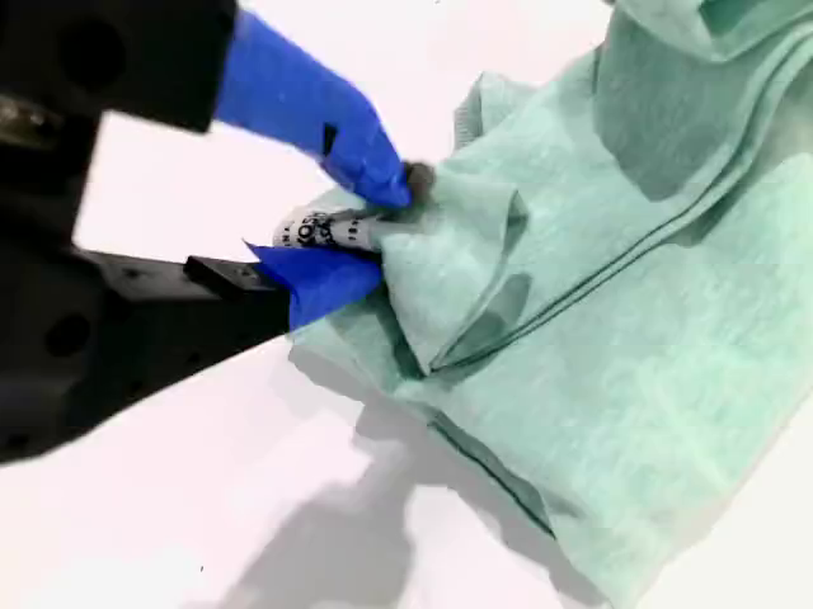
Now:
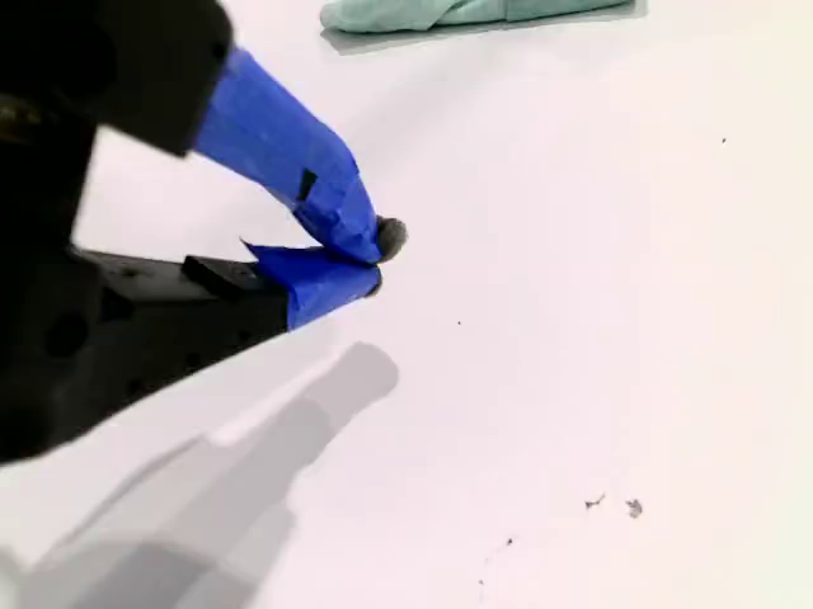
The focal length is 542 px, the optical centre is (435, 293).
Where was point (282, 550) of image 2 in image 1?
out of view
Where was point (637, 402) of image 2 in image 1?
out of view
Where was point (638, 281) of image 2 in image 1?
out of view
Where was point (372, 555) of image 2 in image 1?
out of view
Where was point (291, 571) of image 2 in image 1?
out of view
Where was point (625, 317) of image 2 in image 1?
out of view
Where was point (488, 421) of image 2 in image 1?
out of view
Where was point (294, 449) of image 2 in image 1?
out of view
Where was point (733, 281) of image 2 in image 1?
out of view
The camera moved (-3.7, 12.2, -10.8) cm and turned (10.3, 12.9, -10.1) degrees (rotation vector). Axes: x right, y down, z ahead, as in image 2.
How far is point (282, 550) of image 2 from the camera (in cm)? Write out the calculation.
In image 1: out of view, so can't triangulate
Depth by eye ≈ 11.2 cm
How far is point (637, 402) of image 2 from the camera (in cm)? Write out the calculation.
In image 1: out of view, so can't triangulate
Depth by eye ≈ 12.1 cm
